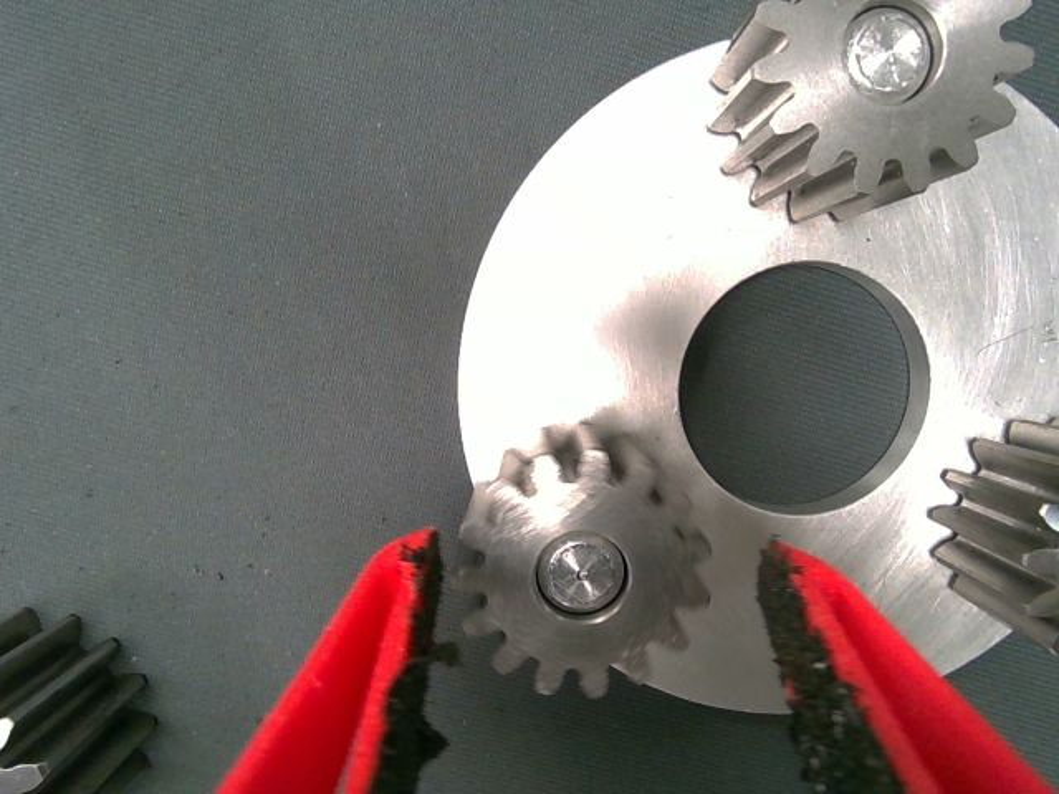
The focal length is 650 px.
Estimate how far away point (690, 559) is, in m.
0.096
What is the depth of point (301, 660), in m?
0.140
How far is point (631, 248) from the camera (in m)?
0.124
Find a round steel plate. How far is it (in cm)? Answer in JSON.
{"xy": [596, 331], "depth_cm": 12.5}
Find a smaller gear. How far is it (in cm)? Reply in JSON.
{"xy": [583, 573], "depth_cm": 9.4}
